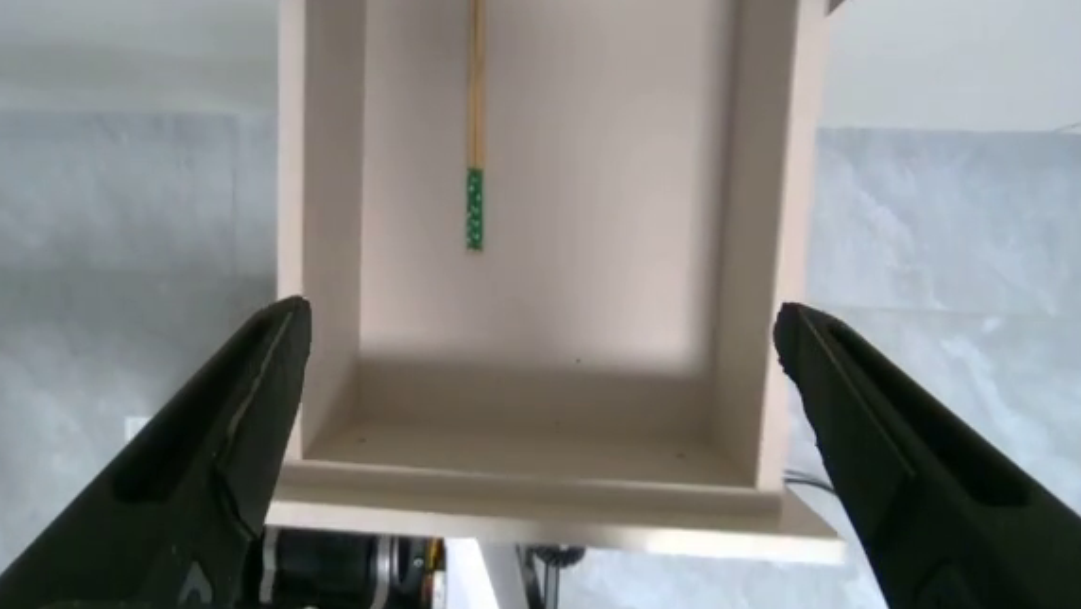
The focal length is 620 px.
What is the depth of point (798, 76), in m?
0.395
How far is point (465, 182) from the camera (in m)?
0.547
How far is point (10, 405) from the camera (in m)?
1.020
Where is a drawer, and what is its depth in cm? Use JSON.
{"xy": [549, 403], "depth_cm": 55.6}
